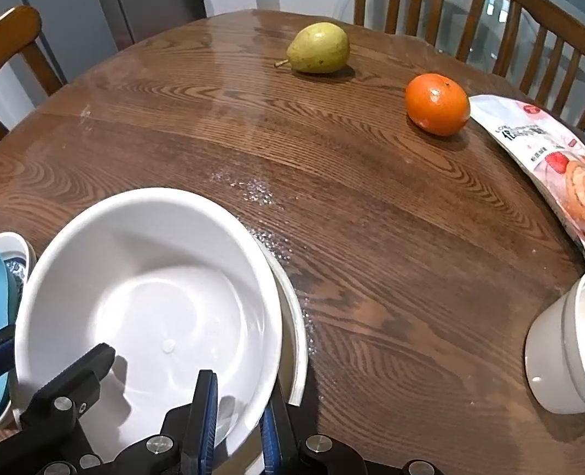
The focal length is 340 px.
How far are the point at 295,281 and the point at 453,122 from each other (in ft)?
0.65

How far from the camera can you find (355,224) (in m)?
0.23

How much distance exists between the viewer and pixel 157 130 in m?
0.28

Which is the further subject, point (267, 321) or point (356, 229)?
point (356, 229)

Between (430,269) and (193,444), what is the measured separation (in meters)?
0.19

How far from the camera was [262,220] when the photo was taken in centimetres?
22.5

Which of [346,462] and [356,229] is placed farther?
[356,229]

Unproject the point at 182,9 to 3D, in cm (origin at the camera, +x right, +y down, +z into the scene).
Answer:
(-37.1, -92.2, 105.7)

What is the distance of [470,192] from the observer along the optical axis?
0.25 metres

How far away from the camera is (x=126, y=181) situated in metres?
0.24

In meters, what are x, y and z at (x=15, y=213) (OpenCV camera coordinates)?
(-0.244, -0.033, 0.228)

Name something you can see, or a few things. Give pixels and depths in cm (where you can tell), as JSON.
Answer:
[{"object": "small white cup", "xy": [584, 345]}, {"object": "white squarish dish", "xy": [12, 241], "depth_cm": 18.2}, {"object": "large white bowl", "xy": [151, 296], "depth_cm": 15.3}, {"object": "snack bag", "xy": [567, 181]}, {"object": "pear", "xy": [319, 48], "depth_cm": 29.3}]

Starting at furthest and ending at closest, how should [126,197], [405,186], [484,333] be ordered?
1. [405,186]
2. [484,333]
3. [126,197]

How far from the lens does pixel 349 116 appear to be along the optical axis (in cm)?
29.3

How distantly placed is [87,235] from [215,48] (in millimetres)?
338

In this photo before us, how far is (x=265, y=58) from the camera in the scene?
35.2 centimetres

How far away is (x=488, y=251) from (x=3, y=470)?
0.29 m

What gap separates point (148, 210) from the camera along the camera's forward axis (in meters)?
0.13
